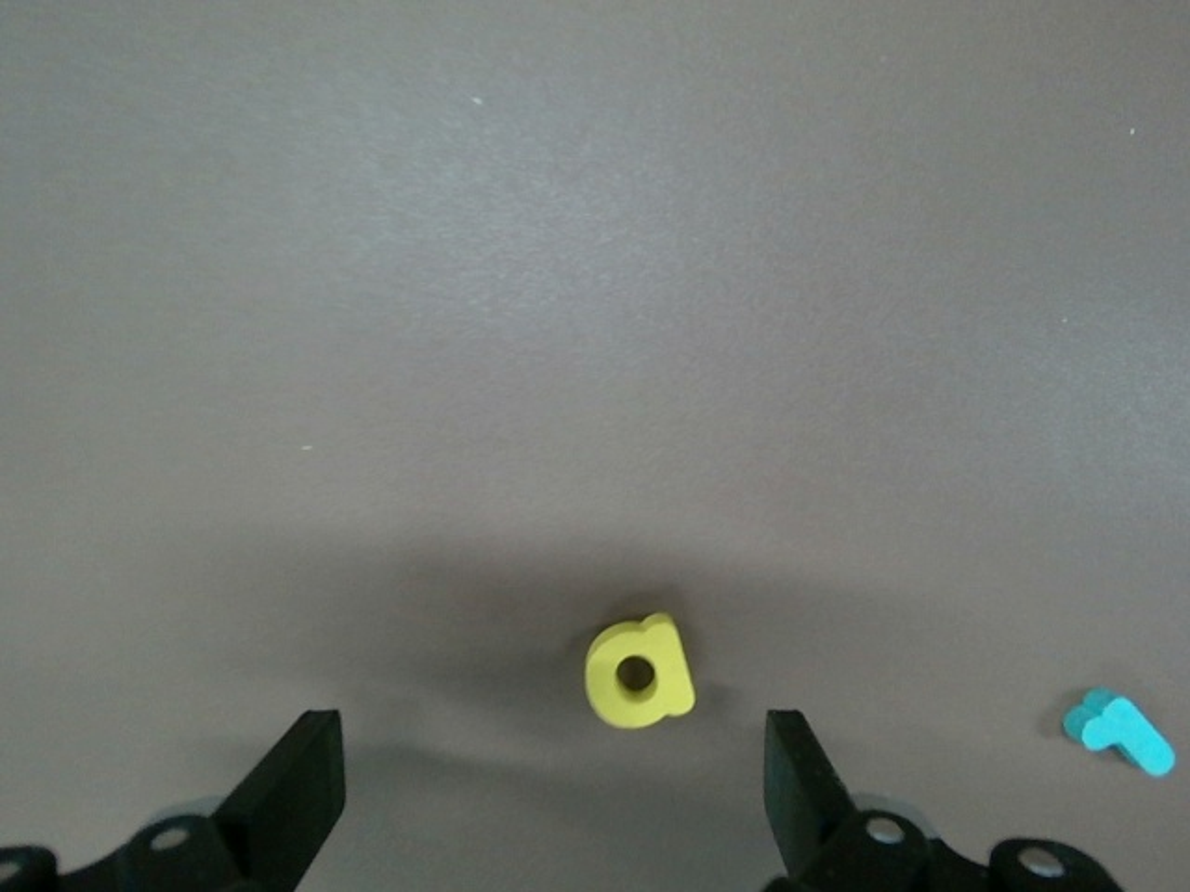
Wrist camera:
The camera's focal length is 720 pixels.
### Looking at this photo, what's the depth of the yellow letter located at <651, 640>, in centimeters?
Looks like 17.7 cm.

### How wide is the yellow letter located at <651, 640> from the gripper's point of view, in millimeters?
Looks like 26 mm.

